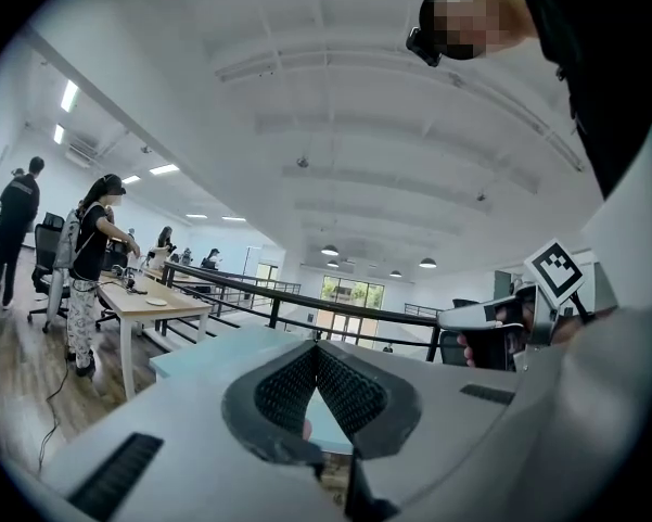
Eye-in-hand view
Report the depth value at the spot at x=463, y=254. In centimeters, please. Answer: approximately 468.6 centimeters
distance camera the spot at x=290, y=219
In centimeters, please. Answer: approximately 546.8 centimeters
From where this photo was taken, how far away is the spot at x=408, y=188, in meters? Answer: approximately 3.626 meters
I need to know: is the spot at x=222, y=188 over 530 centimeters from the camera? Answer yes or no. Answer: no
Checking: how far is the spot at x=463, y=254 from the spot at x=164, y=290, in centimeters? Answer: approximately 718.3 centimeters
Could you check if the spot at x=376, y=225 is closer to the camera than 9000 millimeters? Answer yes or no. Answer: yes
